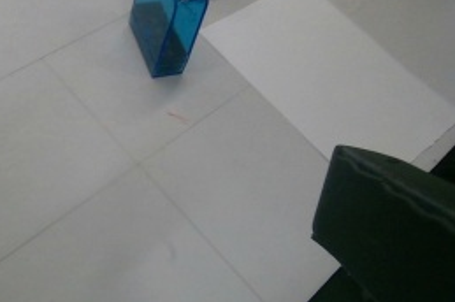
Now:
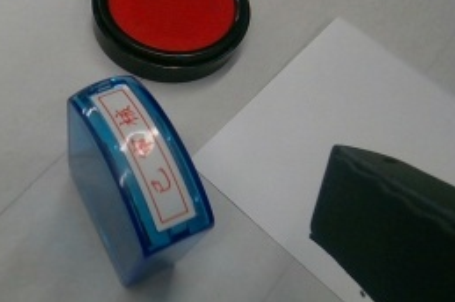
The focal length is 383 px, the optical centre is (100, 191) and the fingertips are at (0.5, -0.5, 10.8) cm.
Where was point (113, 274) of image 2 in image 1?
[146, 71]
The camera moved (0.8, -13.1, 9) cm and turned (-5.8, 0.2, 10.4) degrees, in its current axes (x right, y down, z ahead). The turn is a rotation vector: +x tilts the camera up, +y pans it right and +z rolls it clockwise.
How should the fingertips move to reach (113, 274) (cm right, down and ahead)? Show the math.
Match in image 1: (146, 71)
Lens distortion: small
Without the rotation = (146, 71) rotated by (5.8, -0.2, -10.4) degrees = (120, 21)
Disparity in y = 21 - 274 = -253 px
Pixels from centre = 21 - 191 = -170 px
Depth = (focal length * move down - pixels from centre * move ahead) / disparity = (383 * (-13.1) - (-170) * 9) / (-253) = (-5017.3 - (-1530)) / (-253) = -3487.3 / (-253) = 13.8 cm
Right of the camera = (x - centre x) * depth / focal length = (113 - 100) * 13.8 / 383 = 0.5 cm
Down from the camera = (y - centre y) * depth / focal length = (274 - 191) * 13.8 / 383 = 3.0 cm
Offset = (right, down, depth) - fingertips = (0.5, 3.0, 13.8) - (0.5, -0.5, 10.8) = (0.0, 3.5, 3.0) cm
Is that point where the fingertips would close? no
